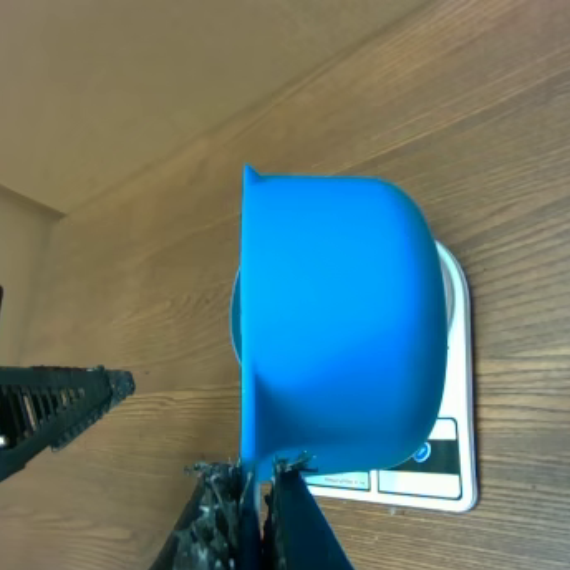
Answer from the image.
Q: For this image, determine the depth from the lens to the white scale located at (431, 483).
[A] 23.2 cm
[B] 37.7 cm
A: B
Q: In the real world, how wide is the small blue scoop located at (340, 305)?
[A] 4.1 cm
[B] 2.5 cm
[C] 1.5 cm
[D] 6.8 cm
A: A
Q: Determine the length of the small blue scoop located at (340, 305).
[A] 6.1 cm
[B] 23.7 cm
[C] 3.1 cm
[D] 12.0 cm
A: A
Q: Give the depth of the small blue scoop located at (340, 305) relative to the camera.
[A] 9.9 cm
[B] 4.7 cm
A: A
